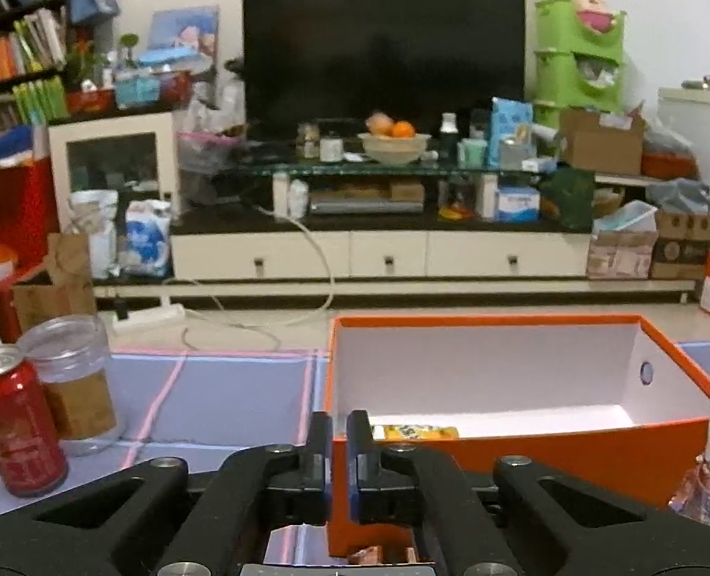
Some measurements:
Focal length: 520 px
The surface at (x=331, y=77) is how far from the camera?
5.8 ft
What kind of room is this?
A cluttered living room
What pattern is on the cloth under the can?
It has pink and pale lines crossing a bluish-purple background.
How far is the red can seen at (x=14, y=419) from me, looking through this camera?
1.1 ft
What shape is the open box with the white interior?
Rectangular
